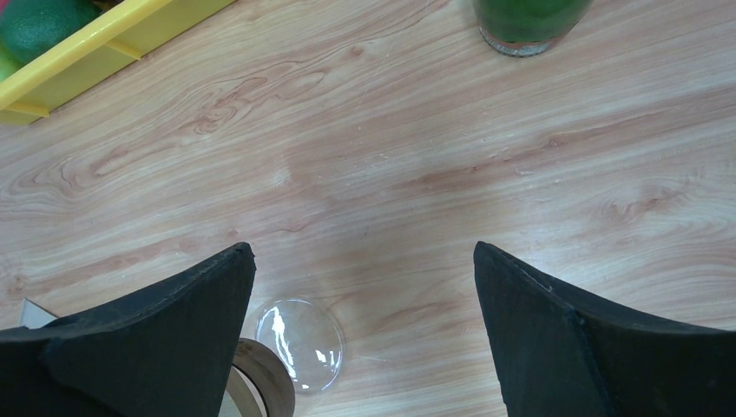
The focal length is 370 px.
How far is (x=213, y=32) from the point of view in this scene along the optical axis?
32.4 centimetres

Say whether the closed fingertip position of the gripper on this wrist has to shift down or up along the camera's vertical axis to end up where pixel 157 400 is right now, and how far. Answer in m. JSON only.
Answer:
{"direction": "down", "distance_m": 0.025}

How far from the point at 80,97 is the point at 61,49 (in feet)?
0.31

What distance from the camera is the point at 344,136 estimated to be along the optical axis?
294 mm

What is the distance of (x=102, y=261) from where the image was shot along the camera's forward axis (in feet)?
1.20

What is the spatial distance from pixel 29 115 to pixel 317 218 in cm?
31.8

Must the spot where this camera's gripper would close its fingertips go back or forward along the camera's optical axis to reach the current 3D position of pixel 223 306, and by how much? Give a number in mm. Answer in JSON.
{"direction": "back", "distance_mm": 32}

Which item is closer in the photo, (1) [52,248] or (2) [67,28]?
(2) [67,28]

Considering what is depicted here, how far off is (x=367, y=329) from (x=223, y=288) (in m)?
0.19

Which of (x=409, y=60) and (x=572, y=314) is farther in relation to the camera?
(x=409, y=60)

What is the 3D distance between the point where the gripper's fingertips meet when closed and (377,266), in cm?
14.3

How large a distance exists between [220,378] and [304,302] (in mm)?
193

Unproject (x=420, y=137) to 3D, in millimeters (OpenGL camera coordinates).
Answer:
(42, 51, -277)

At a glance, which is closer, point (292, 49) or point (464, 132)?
point (464, 132)

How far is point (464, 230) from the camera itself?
270mm

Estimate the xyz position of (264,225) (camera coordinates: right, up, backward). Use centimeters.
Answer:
(-8.5, -1.6, -31.5)

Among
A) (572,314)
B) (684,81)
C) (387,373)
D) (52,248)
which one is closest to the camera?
(572,314)

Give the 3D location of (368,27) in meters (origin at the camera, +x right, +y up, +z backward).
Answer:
(0.003, 0.138, -0.286)

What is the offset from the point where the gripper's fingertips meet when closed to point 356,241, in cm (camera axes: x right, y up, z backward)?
(0.0, -0.9, -14.4)

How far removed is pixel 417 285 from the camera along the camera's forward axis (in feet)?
0.92

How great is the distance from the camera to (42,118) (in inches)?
15.07

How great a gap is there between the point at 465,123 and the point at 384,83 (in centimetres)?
6.8

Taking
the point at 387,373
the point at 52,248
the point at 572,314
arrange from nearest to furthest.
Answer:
the point at 572,314
the point at 387,373
the point at 52,248

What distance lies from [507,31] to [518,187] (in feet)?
0.34

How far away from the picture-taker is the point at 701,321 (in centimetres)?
23.1

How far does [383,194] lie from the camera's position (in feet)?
0.94

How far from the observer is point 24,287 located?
0.40 m
